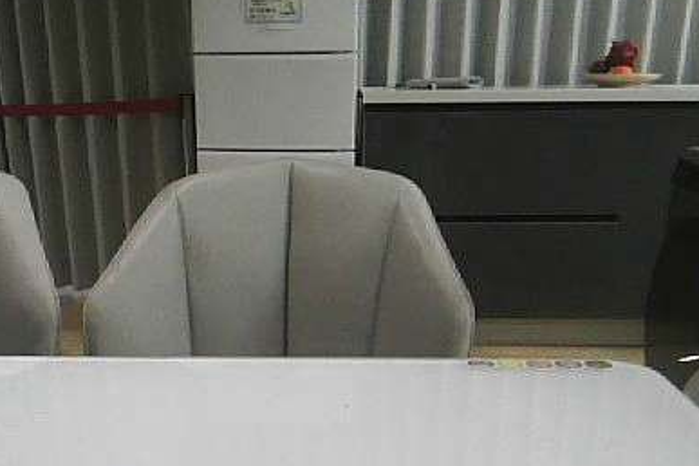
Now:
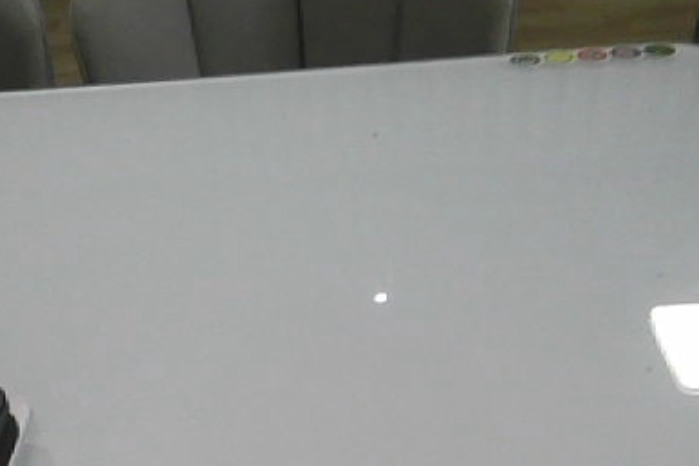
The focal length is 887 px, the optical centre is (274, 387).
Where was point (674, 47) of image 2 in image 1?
[611, 363]
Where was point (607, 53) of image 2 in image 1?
[552, 363]
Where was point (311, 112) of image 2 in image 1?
[289, 388]
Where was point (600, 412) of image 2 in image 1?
out of view
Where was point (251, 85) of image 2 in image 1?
[237, 366]
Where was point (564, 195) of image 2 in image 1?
[516, 462]
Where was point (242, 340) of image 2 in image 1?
out of view
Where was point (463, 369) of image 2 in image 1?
out of view
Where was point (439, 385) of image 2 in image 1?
out of view
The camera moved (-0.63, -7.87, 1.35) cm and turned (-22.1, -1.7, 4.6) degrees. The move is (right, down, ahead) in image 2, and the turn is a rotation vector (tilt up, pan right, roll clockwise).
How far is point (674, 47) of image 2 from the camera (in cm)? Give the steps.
In image 1: (611, 363)
Lens distortion: small
Corrected for the turn = (611, 363) rotated by (22.1, 1.7, -4.6) degrees = (659, -37)
Parallax in y = -37 - 47 = -84 px
Pixels from centre = -37 - 387 = -424 px
Depth = (focal length · move down - pixels from centre · move ahead) / parallax = (887 · (-7.87) - (-424) · 1.35) / (-84) = (-6980.69 - (-572.4)) / (-84) = -6408.29 / (-84) = 76.3 cm
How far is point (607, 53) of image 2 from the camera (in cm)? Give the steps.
In image 1: (552, 363)
Lens distortion: small
Corrected for the turn = (552, 363) rotated by (22.1, 1.7, -4.6) degrees = (592, -31)
Parallax in y = -31 - 53 = -84 px
Pixels from centre = -31 - 387 = -418 px
Depth = (focal length · move down - pixels from centre · move ahead) / parallax = (887 · (-7.87) - (-418) · 1.35) / (-84) = (-6980.69 - (-564.3)) / (-84) = -6416.39 / (-84) = 76.4 cm
